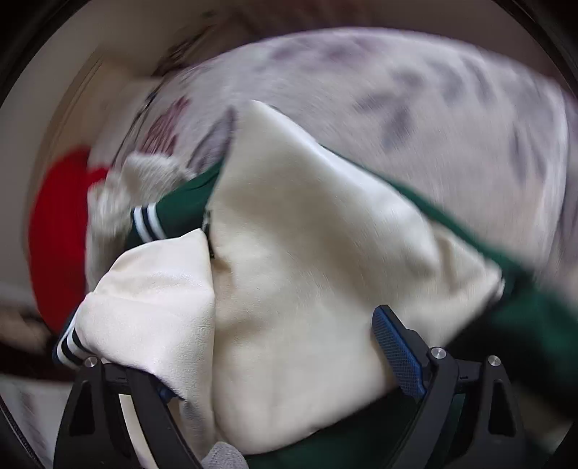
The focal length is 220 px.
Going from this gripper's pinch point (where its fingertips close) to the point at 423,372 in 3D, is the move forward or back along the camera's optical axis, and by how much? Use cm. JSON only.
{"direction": "back", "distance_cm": 6.6}

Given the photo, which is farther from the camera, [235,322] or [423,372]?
[235,322]

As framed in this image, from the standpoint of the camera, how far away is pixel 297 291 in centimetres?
14.0

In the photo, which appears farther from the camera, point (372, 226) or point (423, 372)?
point (372, 226)

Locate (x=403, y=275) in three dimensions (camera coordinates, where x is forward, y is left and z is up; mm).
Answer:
(120, -67, -19)

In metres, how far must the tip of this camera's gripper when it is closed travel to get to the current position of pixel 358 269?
0.046

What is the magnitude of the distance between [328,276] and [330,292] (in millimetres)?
10

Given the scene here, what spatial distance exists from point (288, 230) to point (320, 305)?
5.4cm

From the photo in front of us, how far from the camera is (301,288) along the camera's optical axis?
5.50 inches

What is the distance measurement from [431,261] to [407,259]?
1.6 cm

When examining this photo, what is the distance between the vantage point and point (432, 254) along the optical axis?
115 millimetres

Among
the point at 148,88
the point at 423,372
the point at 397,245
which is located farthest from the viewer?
the point at 148,88

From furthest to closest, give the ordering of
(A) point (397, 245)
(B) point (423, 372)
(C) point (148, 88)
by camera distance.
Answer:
(C) point (148, 88) → (A) point (397, 245) → (B) point (423, 372)

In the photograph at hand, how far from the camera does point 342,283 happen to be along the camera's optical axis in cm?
13.5

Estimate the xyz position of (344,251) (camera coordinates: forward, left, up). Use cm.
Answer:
(13.5, -3.3, -0.5)

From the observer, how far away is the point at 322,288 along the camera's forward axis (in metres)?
0.137

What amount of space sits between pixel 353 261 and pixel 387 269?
0.021m

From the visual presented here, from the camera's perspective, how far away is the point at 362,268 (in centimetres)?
13.0

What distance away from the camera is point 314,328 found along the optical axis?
13.1 cm

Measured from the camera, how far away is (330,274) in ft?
0.453

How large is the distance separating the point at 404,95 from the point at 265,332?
27.0cm

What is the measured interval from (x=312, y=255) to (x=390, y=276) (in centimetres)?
5.2

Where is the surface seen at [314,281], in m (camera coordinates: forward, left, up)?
(0.140, -0.015, -0.024)

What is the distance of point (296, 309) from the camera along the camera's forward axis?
13.7 cm

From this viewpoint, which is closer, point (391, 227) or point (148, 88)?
point (391, 227)

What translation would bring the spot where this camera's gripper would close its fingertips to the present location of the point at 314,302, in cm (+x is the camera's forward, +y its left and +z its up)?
(0.5, -1.5, -0.2)

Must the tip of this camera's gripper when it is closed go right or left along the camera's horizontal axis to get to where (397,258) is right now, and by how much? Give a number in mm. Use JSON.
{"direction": "right", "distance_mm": 63}
